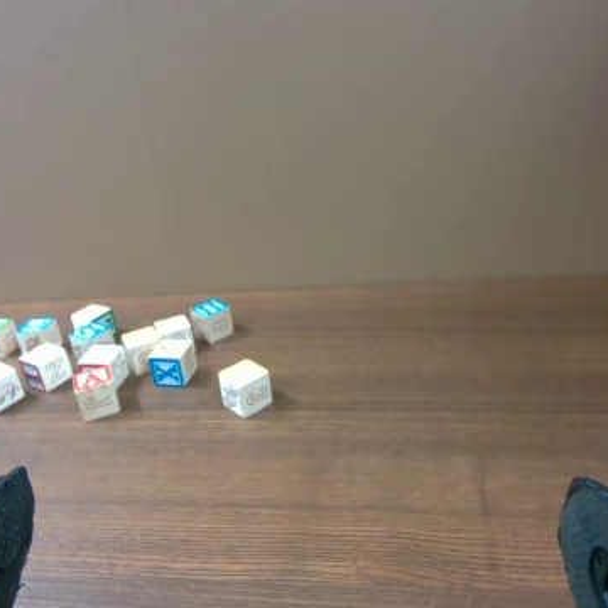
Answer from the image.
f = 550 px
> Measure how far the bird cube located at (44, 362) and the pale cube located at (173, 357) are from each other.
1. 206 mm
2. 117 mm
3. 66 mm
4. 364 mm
2.
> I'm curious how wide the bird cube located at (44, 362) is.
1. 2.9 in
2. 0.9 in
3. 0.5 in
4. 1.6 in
4.
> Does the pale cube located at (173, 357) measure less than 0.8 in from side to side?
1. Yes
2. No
2.
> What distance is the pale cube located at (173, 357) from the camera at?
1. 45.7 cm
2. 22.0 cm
1.
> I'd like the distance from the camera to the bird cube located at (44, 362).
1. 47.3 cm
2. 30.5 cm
1.
